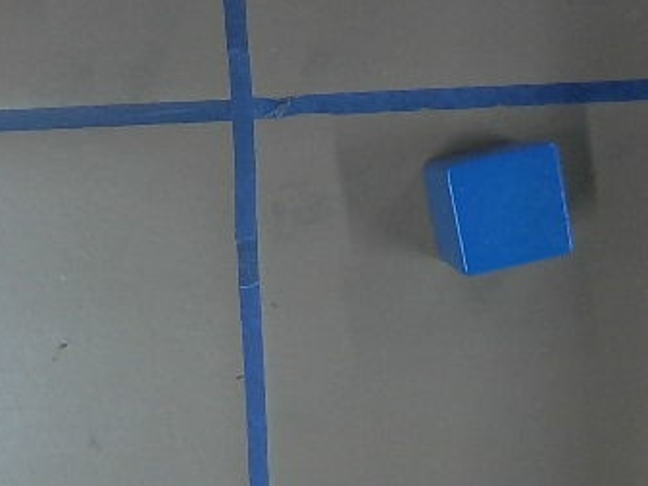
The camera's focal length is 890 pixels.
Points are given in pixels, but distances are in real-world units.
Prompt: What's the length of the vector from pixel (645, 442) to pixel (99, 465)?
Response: approx. 28.1 cm

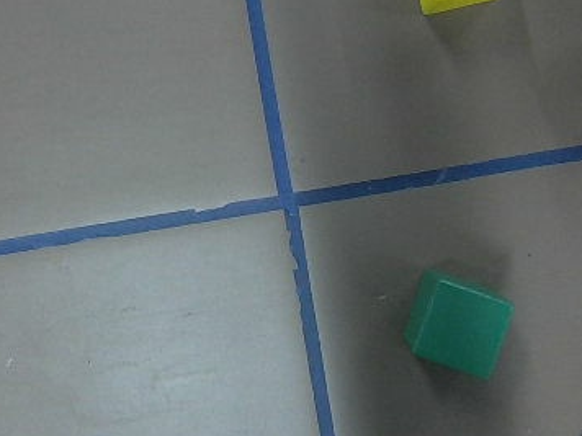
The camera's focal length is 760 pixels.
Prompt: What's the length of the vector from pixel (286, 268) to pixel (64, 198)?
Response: approx. 15.7 cm

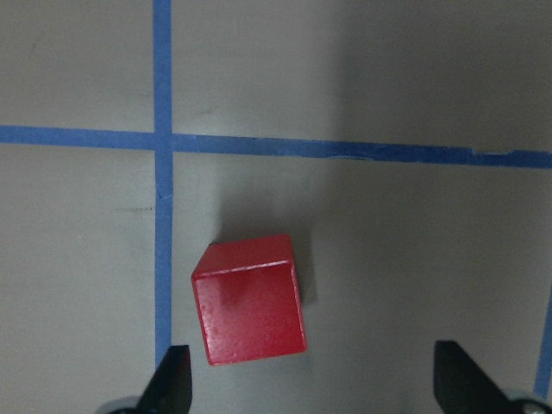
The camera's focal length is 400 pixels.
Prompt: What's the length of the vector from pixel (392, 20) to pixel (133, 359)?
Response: approx. 24.8 cm

